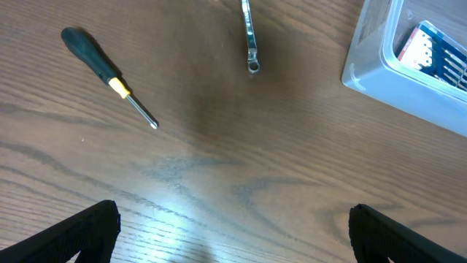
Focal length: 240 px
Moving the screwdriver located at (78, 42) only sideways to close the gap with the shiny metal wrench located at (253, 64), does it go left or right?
right
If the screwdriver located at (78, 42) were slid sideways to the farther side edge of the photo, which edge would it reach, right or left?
right
